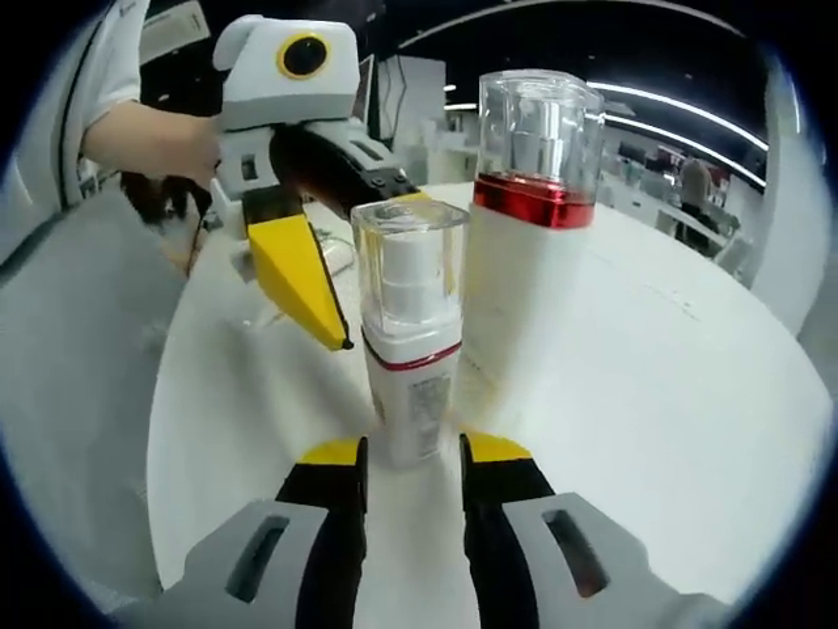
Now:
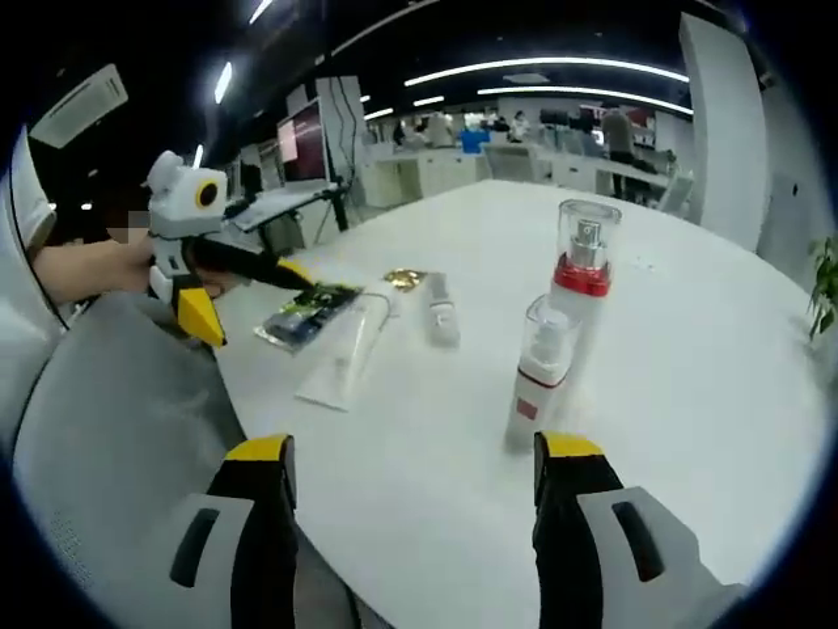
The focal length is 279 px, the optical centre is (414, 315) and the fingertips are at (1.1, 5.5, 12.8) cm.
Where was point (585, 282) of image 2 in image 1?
[524, 196]
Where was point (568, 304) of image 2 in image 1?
[494, 238]
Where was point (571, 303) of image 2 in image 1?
[499, 235]
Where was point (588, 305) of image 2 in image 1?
[528, 240]
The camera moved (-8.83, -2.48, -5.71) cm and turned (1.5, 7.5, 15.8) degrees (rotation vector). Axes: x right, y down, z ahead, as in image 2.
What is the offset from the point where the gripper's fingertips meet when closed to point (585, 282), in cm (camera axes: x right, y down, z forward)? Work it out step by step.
Match in image 1: (524, 196)
Lens distortion: too large to triangulate
Estimated depth ≈ 14.0 cm
Right of the camera ≈ 10.0 cm
Down from the camera ≈ -1.9 cm
From the fingertips = (right, down, depth) - fingertips = (10.0, -1.9, 14.0) - (1.1, 5.5, 12.8) = (8.9, -7.4, 1.2) cm
Between the fingers? no
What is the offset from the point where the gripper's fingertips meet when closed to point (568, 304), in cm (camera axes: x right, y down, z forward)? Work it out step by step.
Match in image 1: (494, 238)
Lens distortion: too large to triangulate
Estimated depth ≈ 15.4 cm
Right of the camera ≈ 9.6 cm
Down from the camera ≈ -0.7 cm
From the fingertips = (right, down, depth) - fingertips = (9.6, -0.7, 15.4) - (1.1, 5.5, 12.8) = (8.5, -6.2, 2.6) cm
Between the fingers? no
